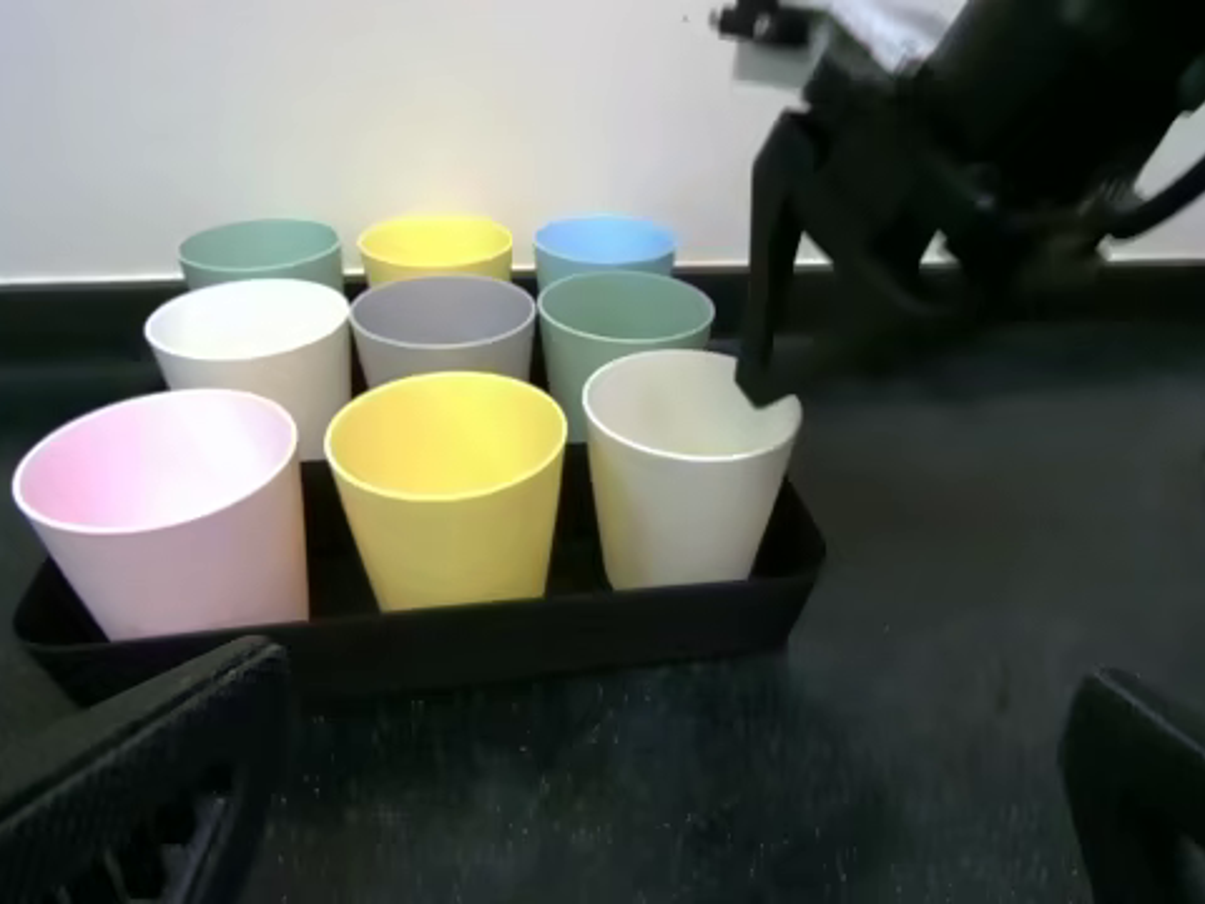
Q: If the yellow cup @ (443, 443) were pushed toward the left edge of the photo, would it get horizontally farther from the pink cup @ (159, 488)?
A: no
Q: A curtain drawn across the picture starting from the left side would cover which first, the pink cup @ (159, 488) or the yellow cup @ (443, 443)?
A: the pink cup
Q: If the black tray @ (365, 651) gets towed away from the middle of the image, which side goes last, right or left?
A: right
